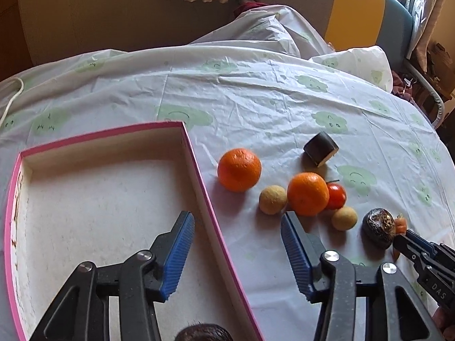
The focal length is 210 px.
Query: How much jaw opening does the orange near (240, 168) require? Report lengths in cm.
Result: 3.8
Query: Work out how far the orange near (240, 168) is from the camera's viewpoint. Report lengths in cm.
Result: 17.4
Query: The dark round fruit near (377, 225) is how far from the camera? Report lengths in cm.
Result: 17.8
